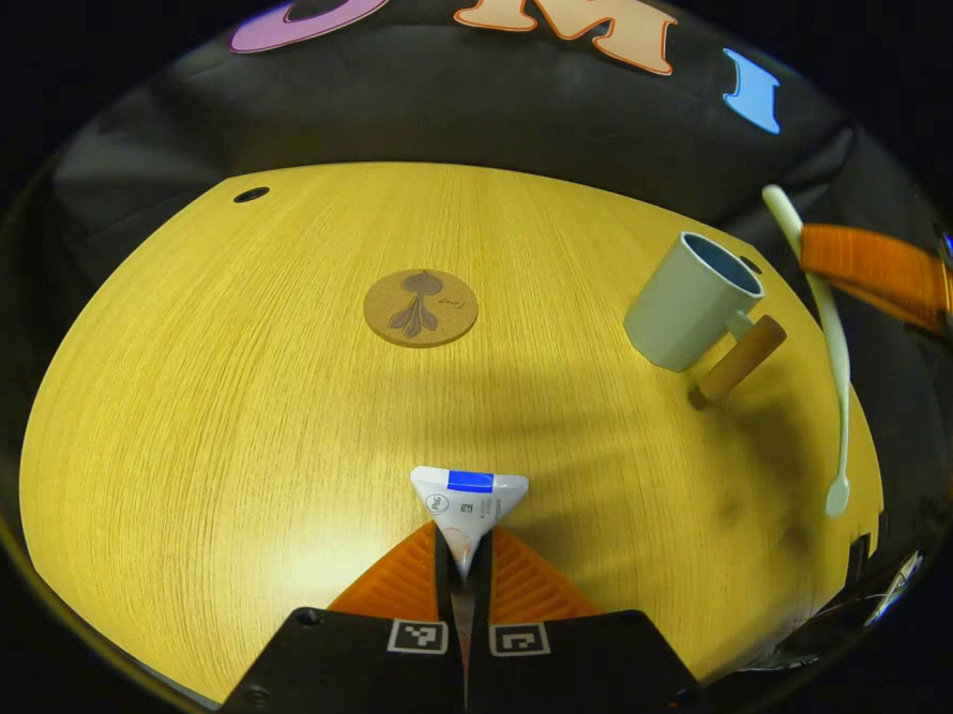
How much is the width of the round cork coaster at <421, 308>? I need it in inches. To fit around the round cork coaster at <421, 308>, the fingers should spread 3.1 inches.
